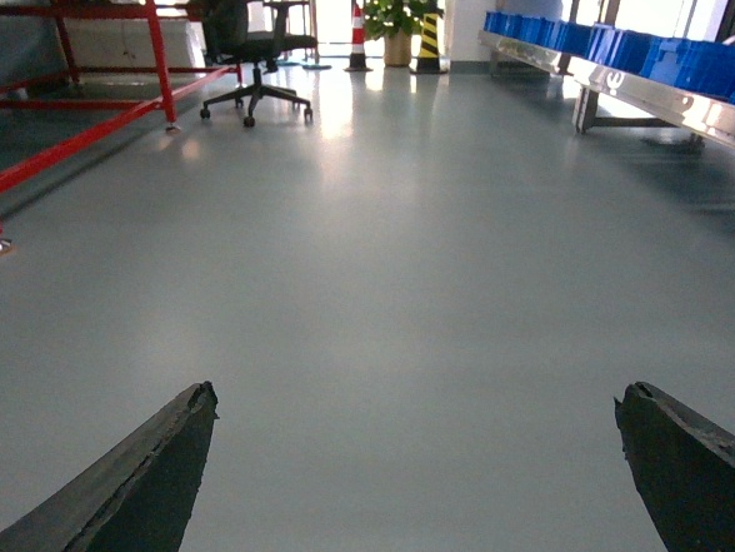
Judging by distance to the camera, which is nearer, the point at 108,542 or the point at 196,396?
the point at 108,542

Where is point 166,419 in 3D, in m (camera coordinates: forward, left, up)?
(0.084, 0.034, -0.025)

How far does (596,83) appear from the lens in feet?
7.11

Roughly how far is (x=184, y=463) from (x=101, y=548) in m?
0.02

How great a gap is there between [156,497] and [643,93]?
2154 millimetres

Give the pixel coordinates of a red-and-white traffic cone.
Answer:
[356,35]

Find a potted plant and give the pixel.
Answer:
(390, 4)

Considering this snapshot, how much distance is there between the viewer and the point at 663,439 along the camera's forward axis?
0.09 m

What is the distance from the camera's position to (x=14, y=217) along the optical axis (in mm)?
1650

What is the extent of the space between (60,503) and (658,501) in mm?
96

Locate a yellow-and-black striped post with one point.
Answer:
(431,43)

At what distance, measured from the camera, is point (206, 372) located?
991mm

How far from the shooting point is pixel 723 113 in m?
1.43

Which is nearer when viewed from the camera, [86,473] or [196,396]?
[86,473]

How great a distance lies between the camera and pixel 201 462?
94 mm

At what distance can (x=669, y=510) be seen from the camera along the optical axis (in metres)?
0.08

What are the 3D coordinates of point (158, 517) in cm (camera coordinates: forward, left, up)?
(7.8, 3.3, -3.8)

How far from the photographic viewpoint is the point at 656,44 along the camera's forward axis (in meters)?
1.78
